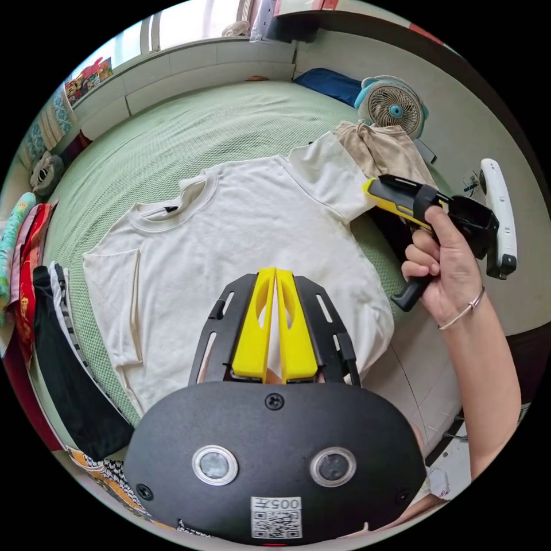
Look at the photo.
<question>What's the range from the camera to the surface at <224, 256>? Reply in plain English.</question>
<answer>Approximately 243 mm.</answer>
<question>The surface at <157, 212> or the surface at <407, 375>: which one is farther away from the camera? Reply in plain English.</question>
<answer>The surface at <407, 375> is the farther one.</answer>
<question>Camera distance of the surface at <341, 299>? Reply in plain English.</question>
<answer>Maybe 240 mm.</answer>
<question>What's the depth to the surface at <158, 344>? Reply in plain English.</question>
<answer>Close to 198 mm.</answer>
<question>Depth to the surface at <249, 244>, please. Reply in plain English.</question>
<answer>About 252 mm from the camera.</answer>
<question>Given 190 mm, is the surface at <336, 266> nearer the camera than that?</question>
<answer>no</answer>
